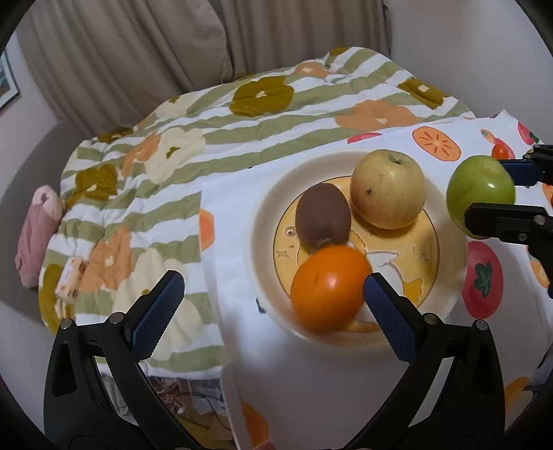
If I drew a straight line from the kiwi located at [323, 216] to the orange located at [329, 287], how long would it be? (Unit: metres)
My estimate is 0.066 m.
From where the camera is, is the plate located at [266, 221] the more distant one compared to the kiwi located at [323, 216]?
Yep.
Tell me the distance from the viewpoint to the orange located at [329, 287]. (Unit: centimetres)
Its depth is about 11.4 cm.
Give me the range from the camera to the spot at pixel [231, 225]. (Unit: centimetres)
The depth is 22.9 cm.
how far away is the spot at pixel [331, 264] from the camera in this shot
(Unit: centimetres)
It's about 12.1 cm away.
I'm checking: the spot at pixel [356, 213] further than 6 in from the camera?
Yep.
